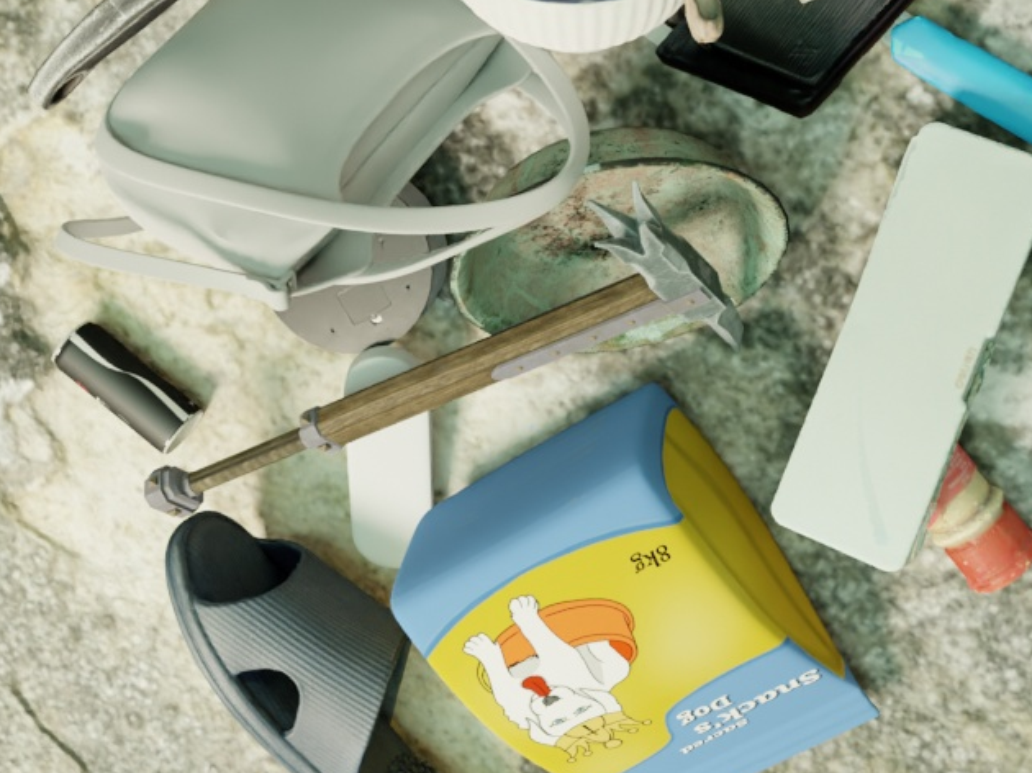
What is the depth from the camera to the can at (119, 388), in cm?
81.7
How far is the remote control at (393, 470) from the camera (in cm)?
78.3
